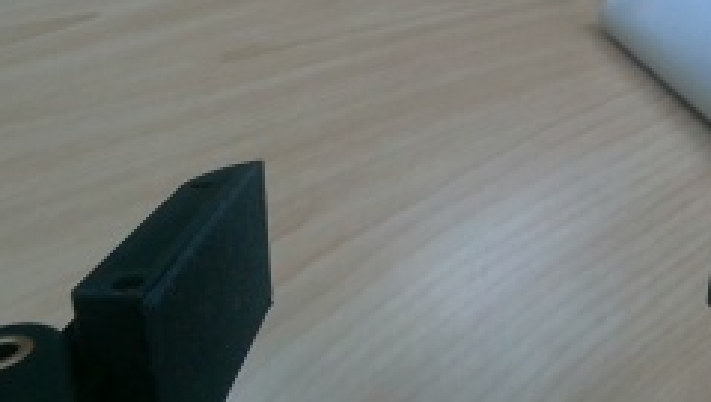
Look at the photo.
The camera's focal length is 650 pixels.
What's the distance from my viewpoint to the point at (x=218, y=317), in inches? Roughly 3.4 in from the viewpoint.
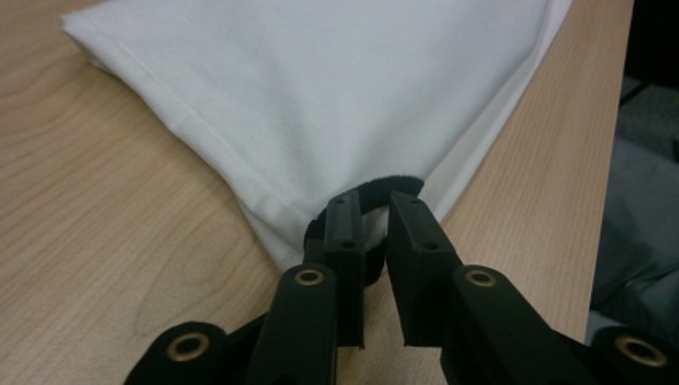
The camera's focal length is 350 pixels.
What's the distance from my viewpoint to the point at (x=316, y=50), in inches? Roughly 6.4 in from the viewpoint.
